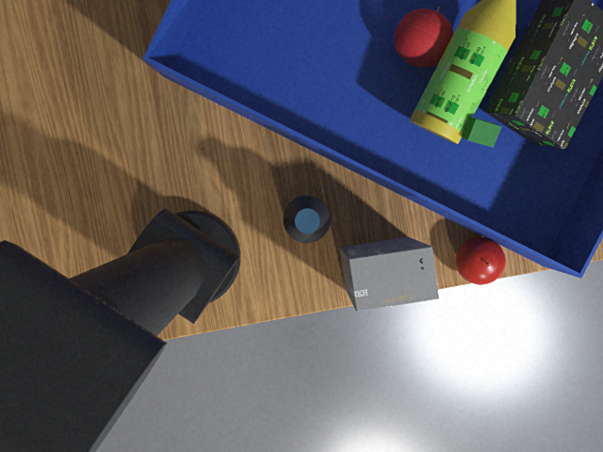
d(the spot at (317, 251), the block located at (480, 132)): 27 centimetres
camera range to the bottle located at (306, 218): 76 centimetres
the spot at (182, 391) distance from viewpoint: 182 centimetres
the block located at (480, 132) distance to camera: 79 centimetres
